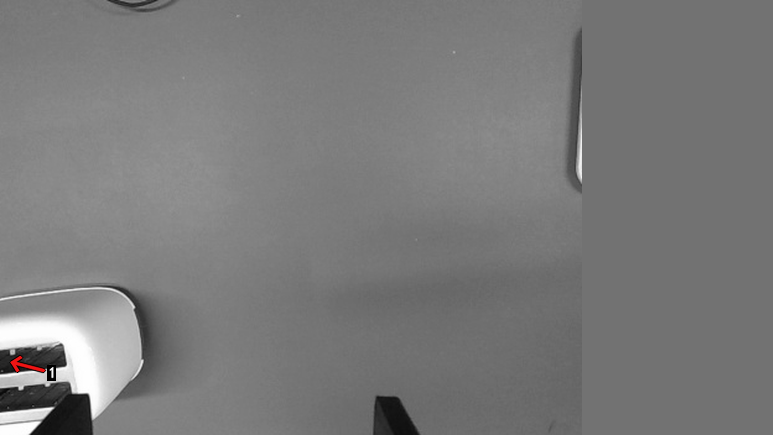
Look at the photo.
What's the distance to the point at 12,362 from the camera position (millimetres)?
523 mm

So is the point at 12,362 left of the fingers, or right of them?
Left

